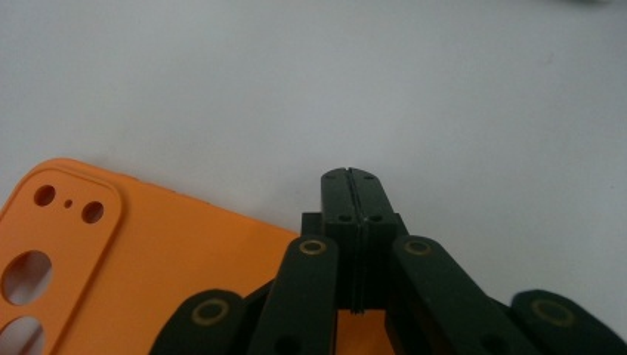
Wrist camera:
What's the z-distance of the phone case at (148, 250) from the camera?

10.6 cm

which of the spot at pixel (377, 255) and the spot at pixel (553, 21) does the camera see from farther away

the spot at pixel (553, 21)

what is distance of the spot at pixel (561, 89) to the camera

12.6 cm

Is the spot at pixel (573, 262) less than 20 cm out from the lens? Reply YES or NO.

YES

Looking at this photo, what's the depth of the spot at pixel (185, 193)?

12.3 cm

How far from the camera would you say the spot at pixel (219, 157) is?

12.7 cm

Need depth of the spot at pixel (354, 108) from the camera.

12.9 cm

